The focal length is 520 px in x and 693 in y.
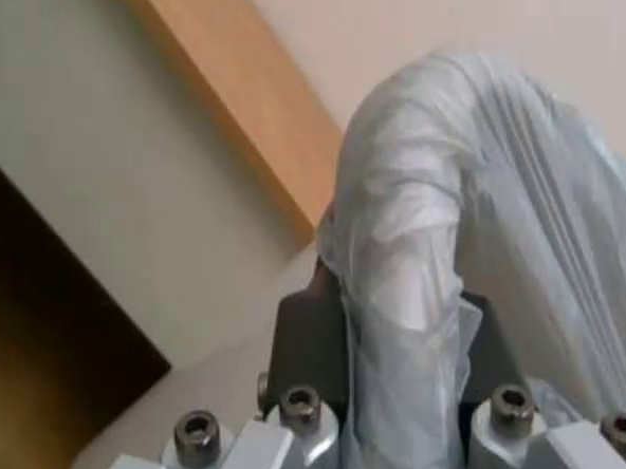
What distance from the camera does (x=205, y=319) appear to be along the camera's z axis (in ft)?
1.393

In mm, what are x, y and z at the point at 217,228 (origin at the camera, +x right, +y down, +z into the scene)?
(-73, -3, 400)

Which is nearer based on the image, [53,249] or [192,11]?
[192,11]

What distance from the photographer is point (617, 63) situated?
2.180 feet

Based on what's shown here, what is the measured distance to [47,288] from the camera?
2.200ft

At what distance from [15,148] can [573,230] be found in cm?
39.3

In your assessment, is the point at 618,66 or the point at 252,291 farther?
the point at 618,66

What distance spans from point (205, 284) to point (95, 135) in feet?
0.379

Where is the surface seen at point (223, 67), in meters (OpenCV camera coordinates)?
(-0.069, -0.097, 0.409)

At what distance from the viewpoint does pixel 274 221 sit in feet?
1.293

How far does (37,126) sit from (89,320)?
14.12 inches

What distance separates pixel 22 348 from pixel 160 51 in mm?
378

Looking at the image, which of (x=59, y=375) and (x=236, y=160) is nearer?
(x=236, y=160)

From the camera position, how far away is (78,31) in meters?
0.363

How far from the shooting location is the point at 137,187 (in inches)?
15.54

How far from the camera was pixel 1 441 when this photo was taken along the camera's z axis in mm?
516

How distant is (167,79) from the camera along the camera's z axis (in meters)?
0.367

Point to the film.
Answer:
(499, 216)
